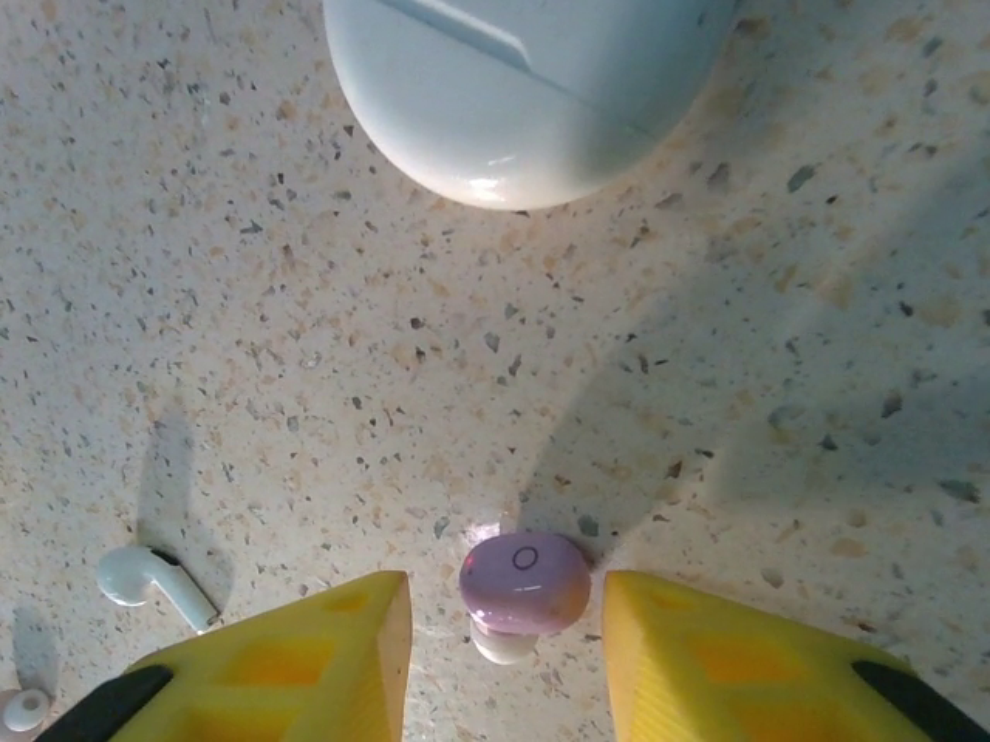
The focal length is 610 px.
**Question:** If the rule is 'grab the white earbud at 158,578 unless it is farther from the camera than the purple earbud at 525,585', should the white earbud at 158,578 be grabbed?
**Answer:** No

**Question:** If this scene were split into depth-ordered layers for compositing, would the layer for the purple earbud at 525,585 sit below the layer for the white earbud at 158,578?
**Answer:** No

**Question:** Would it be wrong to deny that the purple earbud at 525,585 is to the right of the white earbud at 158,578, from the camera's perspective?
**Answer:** Yes

